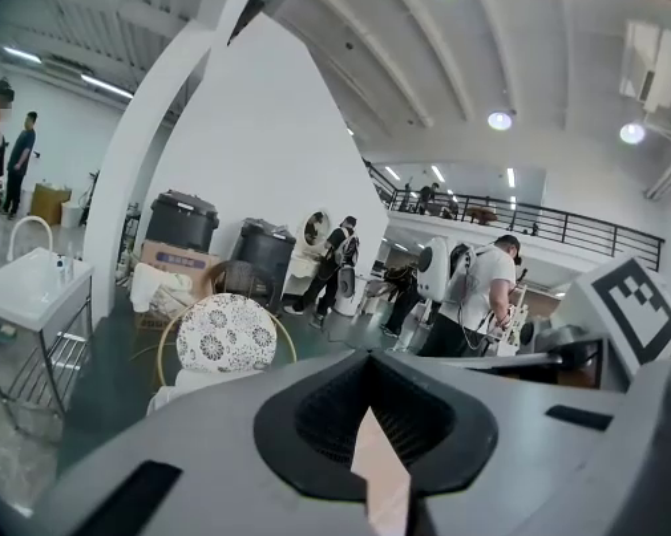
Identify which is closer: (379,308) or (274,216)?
(274,216)

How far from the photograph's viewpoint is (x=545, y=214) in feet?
10.139

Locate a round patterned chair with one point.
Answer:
(229, 333)

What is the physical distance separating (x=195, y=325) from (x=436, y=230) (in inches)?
215.68

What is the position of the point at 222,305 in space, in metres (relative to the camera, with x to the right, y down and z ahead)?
(-0.448, 0.152, 0.754)

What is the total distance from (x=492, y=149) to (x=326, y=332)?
6047mm

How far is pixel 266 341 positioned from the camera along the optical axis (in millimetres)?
800

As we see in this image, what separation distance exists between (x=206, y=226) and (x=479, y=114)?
6691mm

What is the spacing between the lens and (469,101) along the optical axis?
3.544m

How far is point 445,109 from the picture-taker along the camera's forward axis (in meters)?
4.168

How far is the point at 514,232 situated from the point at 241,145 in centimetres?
530.8

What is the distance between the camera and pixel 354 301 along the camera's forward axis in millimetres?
3219

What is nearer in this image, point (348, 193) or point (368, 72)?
point (348, 193)

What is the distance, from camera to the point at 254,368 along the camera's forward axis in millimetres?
757

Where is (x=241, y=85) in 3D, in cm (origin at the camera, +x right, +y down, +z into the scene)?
(-112.2, -198.5, 165.7)

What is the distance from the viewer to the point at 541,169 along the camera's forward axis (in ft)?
10.097

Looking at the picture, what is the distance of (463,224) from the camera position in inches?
172.29

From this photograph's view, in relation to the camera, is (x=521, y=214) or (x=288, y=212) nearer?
(x=288, y=212)
